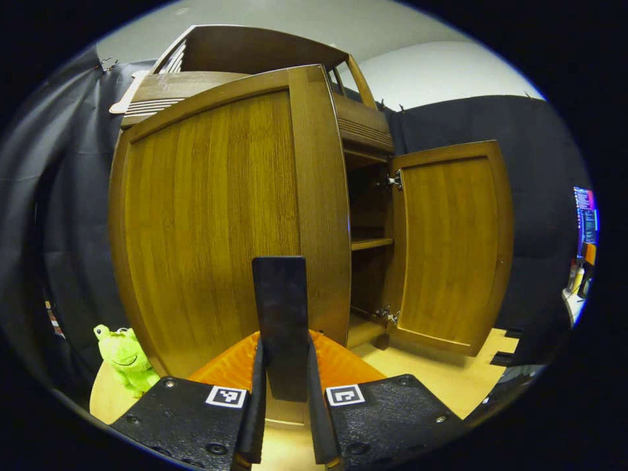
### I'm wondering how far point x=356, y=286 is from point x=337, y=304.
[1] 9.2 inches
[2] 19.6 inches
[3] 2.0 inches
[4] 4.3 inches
2

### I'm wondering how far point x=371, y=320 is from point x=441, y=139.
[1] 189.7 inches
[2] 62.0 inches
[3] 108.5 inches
2

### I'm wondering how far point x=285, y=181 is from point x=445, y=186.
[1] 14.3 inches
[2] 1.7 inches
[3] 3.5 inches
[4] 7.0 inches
1

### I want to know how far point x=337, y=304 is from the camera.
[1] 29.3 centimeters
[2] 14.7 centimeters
2

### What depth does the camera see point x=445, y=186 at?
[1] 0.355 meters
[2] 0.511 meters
1

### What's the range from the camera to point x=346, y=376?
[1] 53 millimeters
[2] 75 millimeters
2

